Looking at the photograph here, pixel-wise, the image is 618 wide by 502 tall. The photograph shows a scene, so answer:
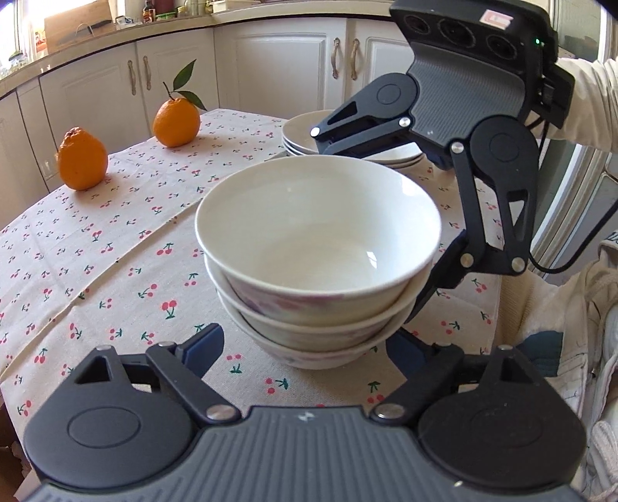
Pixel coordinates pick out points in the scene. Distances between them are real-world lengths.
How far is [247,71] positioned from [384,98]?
3.537 feet

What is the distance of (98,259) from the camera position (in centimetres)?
22.4

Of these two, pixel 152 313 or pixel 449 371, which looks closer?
pixel 449 371

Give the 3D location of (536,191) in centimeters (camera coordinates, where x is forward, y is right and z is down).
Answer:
(10.8, 11.6, -3.4)

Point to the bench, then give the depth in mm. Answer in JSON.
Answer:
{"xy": [116, 251], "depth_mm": 233}

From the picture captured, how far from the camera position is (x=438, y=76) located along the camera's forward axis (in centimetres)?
14.2

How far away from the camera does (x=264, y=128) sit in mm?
460

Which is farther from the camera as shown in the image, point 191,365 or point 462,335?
point 462,335

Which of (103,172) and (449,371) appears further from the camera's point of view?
(103,172)

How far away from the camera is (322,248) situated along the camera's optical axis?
165mm

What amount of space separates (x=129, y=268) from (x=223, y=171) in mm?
178

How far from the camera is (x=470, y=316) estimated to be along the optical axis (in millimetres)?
188

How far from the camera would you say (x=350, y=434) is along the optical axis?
50mm

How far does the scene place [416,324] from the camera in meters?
0.185

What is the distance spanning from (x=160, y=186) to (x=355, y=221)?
0.892ft

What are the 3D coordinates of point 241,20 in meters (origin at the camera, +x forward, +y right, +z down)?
(0.806, -0.248, -0.925)

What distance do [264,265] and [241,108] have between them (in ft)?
3.936

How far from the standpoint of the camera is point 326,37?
71.7 centimetres
